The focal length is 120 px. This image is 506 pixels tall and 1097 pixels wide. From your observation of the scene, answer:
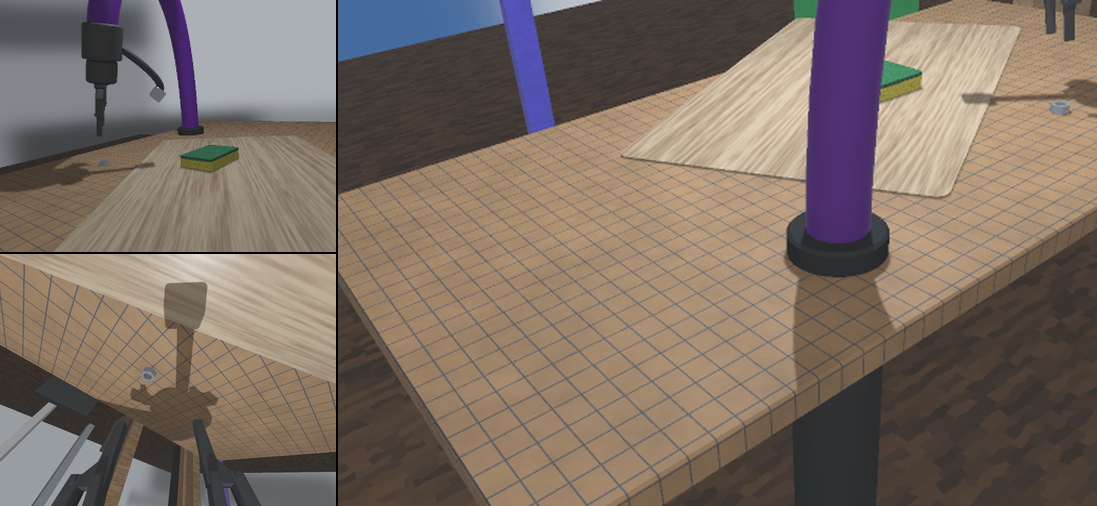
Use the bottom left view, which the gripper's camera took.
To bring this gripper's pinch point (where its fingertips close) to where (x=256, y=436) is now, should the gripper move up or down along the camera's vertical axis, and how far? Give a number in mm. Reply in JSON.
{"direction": "down", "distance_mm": 82}

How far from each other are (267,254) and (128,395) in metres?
0.238

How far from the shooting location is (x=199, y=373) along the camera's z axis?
0.546 feet

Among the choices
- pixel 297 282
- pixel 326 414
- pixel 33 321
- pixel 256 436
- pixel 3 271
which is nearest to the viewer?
pixel 297 282

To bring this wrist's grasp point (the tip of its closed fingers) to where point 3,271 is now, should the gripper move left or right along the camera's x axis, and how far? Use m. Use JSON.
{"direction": "left", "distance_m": 0.158}

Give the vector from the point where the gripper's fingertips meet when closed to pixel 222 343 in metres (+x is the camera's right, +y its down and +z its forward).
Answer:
(0.071, -0.084, 0.020)

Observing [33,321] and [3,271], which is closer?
[3,271]

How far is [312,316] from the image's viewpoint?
103mm

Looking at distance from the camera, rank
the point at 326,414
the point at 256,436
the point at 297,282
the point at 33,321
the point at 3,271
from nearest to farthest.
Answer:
the point at 297,282 < the point at 3,271 < the point at 33,321 < the point at 326,414 < the point at 256,436

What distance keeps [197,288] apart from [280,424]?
26.8 centimetres

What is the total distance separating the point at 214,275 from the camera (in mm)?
96

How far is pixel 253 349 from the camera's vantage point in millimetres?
131

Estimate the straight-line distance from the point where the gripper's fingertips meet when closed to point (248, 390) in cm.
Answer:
14.4

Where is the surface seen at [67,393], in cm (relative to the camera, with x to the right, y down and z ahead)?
(-103.1, 14.1, 120.3)

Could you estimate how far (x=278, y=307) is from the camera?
4.05 inches

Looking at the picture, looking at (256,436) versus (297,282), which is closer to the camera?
(297,282)

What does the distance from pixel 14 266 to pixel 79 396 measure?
1436mm

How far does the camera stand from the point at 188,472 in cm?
130.5

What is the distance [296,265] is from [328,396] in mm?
180

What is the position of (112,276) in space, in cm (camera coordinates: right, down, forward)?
(-5.0, -9.4, 10.6)

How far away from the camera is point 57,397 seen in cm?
113.0

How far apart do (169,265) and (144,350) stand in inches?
3.39

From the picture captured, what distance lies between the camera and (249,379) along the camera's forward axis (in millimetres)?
160

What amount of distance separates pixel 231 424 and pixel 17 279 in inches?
14.39

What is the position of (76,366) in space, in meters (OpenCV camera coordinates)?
(-0.152, -0.023, 0.195)

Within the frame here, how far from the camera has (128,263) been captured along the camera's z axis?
98 millimetres

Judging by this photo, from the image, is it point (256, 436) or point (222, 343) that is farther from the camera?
point (256, 436)
